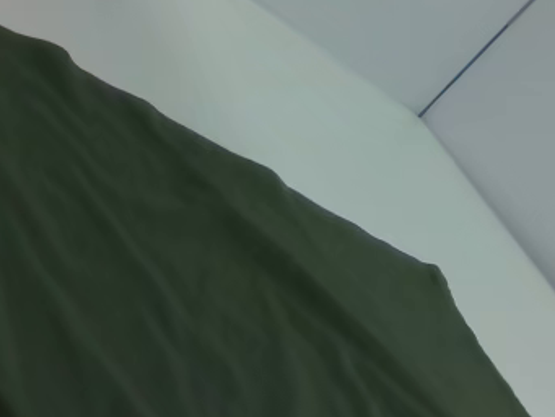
The spot at pixel (106, 137) sits 55 centimeters from the camera.
The spot at pixel (117, 5) lies at a distance from the spot at pixel (137, 145) of about 23 centimeters.
The z-distance from the camera to the spot at pixel (505, 87) is 130 centimeters.
The depth of the spot at pixel (137, 145) is 58 centimeters.
Looking through the camera, the spot at pixel (117, 5) is about 77 centimeters away.
The depth at the spot at pixel (251, 21) is 106 centimeters.
The spot at pixel (352, 337) has a depth from the camera of 58 centimeters.
The photo places the spot at pixel (142, 126) at a depth of 60 centimeters.
